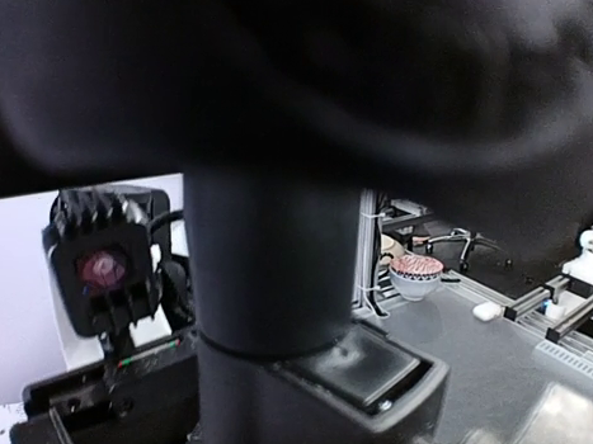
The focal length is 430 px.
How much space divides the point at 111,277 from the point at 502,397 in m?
0.65

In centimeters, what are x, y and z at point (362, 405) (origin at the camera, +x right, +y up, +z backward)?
(1.0, -2.6, -5.7)

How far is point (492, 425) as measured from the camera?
541 mm

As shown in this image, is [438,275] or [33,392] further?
[438,275]

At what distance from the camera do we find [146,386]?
0.16m

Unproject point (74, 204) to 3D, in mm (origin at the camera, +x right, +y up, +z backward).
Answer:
(-72, 5, -127)

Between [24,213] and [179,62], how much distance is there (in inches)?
25.04

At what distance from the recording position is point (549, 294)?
0.86 m

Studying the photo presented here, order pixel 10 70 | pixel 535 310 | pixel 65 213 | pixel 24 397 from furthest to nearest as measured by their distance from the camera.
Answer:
pixel 535 310
pixel 24 397
pixel 65 213
pixel 10 70

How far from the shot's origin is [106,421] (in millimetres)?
160

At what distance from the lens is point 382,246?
1.07 meters

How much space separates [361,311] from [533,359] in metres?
0.36

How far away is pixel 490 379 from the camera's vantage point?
637 millimetres

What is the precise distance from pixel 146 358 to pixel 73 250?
0.07m

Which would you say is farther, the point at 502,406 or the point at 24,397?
the point at 502,406

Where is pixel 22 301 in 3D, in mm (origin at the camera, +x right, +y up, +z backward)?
(-428, -130, -579)

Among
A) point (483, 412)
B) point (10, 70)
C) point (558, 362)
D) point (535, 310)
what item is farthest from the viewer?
point (535, 310)

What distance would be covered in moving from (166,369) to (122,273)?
48mm

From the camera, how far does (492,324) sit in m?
0.80

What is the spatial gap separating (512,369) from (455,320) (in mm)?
185

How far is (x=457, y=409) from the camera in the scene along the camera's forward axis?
1.907 feet

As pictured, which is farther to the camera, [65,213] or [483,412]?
[483,412]

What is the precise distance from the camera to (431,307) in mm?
879
